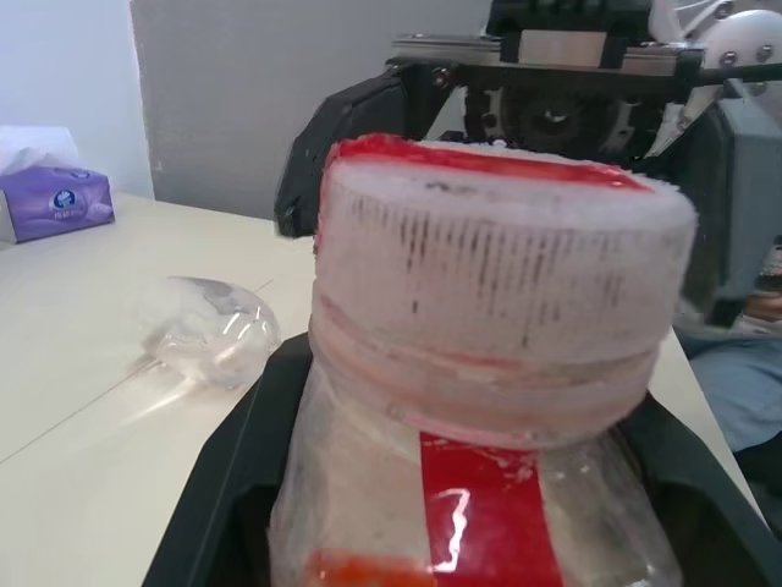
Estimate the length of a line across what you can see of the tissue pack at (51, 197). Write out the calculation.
Physical size: about 7.7 cm
Edge pixels: (45, 166), (58, 232)
Size in pixels = sqrt((58 - 45)^2 + (232 - 166)^2) = 67 px
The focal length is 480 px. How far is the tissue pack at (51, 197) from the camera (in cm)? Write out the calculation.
Depth = focal length * physical size / size in pixels = 480 * 7.7 / 67 = 55.2 cm
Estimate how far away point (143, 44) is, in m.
0.703
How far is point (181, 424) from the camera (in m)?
0.283
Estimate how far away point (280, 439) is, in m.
0.064
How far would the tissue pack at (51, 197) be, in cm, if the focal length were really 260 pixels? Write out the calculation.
Depth = focal length * physical size / size in pixels = 260 * 7.7 / 67 = 29.9 cm
